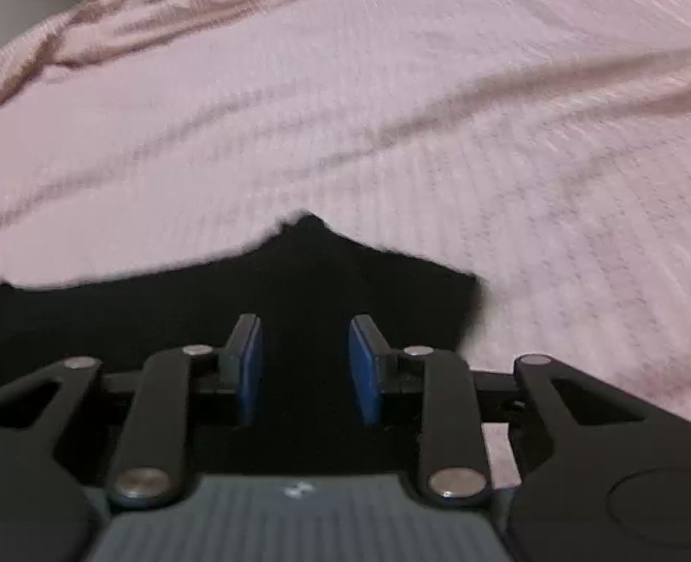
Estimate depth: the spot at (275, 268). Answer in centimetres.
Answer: 27.5 cm
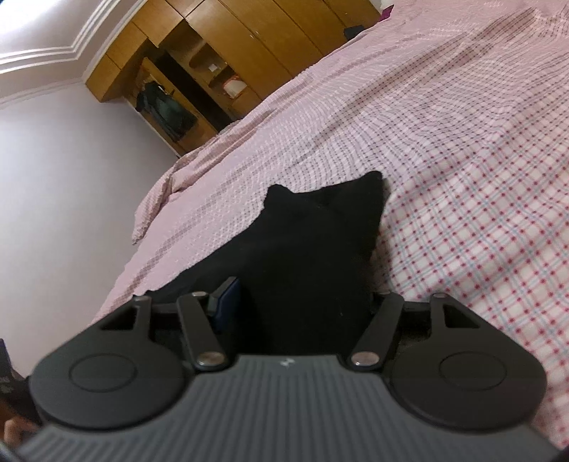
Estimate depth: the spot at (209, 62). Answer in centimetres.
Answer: 290.6 cm
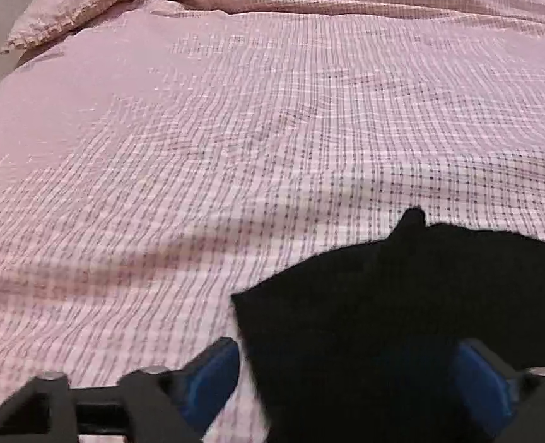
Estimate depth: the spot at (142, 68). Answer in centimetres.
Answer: 59.6 cm
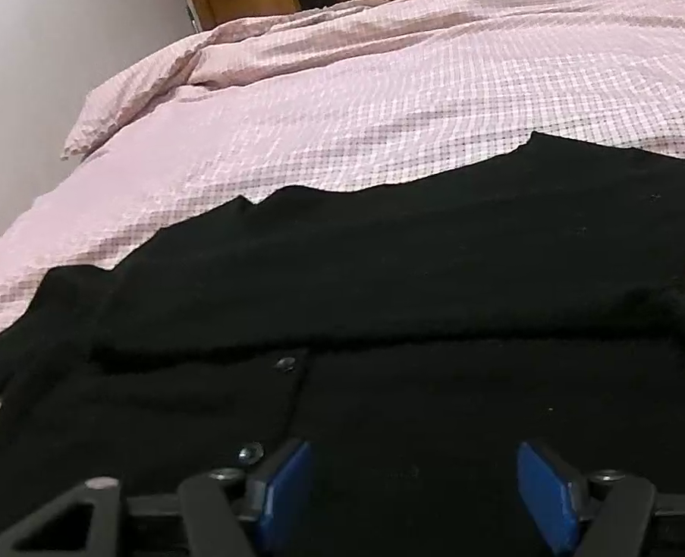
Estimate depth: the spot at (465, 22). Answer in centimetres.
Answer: 91.9 cm
